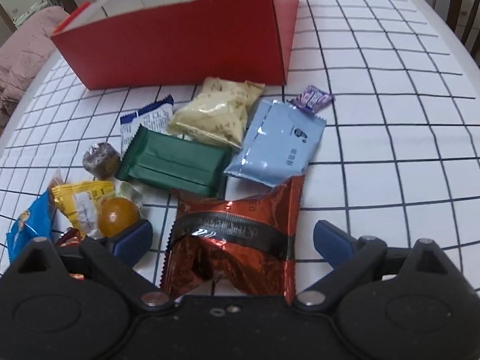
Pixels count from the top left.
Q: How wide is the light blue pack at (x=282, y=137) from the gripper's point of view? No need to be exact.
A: 55 mm.
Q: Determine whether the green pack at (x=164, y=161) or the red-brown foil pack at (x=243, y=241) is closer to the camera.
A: The red-brown foil pack.
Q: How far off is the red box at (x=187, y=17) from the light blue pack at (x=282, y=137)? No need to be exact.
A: 130 mm.
